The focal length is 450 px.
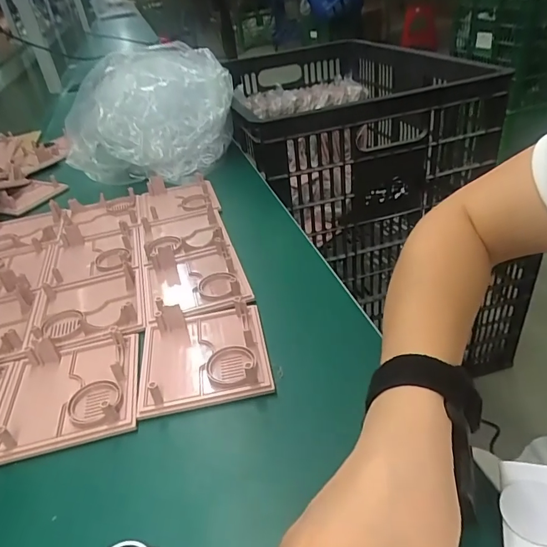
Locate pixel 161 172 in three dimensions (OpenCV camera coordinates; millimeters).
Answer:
(-188, -168, 744)

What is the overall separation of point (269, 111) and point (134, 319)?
2.988 ft

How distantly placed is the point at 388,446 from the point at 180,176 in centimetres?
63.6

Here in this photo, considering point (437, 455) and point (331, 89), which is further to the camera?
point (331, 89)

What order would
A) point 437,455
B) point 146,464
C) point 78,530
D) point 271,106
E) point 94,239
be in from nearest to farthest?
point 437,455 < point 78,530 < point 146,464 < point 94,239 < point 271,106

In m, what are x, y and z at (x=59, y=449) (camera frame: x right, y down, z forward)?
(-0.157, 0.130, 0.328)

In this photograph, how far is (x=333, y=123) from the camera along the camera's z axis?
0.70 m

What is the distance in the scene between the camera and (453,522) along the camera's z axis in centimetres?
18.9

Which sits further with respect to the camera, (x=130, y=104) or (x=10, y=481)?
(x=130, y=104)

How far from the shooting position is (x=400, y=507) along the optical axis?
0.18 metres

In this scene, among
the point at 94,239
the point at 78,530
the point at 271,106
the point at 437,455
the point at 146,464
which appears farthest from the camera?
the point at 271,106

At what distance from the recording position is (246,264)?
68.9cm

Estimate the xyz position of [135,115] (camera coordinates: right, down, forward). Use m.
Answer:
(-0.217, -0.249, 0.700)

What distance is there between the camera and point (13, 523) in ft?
0.96

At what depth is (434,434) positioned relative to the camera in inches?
8.44

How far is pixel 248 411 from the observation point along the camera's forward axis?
0.34 meters

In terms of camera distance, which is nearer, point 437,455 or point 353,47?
point 437,455

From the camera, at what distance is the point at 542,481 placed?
25.5cm

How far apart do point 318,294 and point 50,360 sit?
1.360 feet

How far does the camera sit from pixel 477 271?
1.013ft

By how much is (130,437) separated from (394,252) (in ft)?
2.60

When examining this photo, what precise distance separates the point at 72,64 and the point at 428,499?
236.2 centimetres

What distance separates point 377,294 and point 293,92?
0.63 metres
